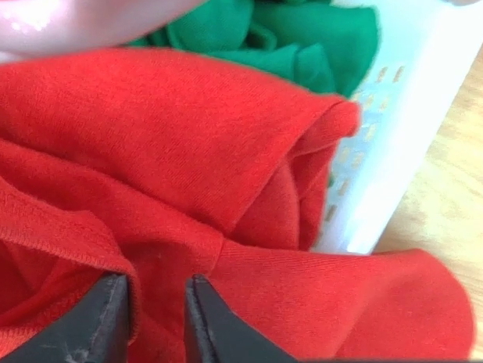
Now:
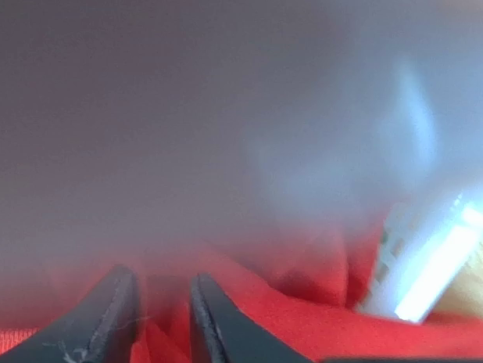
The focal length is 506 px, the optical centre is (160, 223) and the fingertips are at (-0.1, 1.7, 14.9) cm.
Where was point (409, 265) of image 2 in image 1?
[352, 198]
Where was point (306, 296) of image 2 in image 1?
[262, 243]
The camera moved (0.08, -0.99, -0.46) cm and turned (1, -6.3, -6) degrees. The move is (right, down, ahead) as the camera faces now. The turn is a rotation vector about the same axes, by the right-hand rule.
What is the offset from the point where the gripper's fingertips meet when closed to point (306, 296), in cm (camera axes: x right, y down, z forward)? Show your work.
Match in image 1: (262, 243)
Lens distortion: small
With the camera's turn undone = (262, 243) rotated by (-1, 6.3, 6) degrees = (318, 266)
Parallax in y = 266 − 296 = -30 px
Pixels from centre = 266 − 223 = 43 px
Depth = (focal length × move down − pixels from centre × move ahead) / parallax = (506 × (-0.99) − 43 × (-0.46)) / (-30) = (-500.94 − (-19.78)) / (-30) = -481.16 / (-30) = 16.0 cm
Right of the camera = (x − centre x) × depth / focal length = (306 − 160) × 16.0 / 506 = 4.6 cm
Down from the camera = (y − centre y) × depth / focal length = (296 − 223) × 16.0 / 506 = 2.3 cm
Offset = (right, down, depth) − fingertips = (4.6, 2.3, 16.0) − (-0.1, 1.7, 14.9) = (4.7, 0.6, 1.1) cm
Between the fingers? maybe
